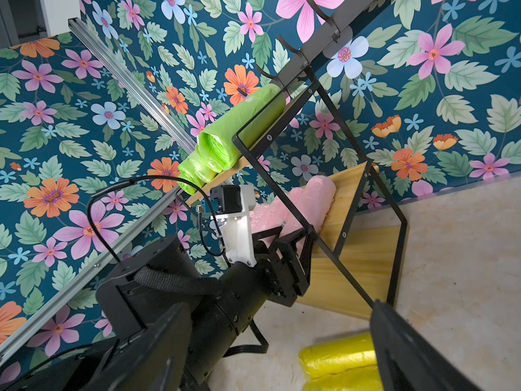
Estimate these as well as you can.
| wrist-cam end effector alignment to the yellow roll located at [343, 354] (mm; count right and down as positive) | [102, 267] |
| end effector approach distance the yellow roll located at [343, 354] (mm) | 130 |
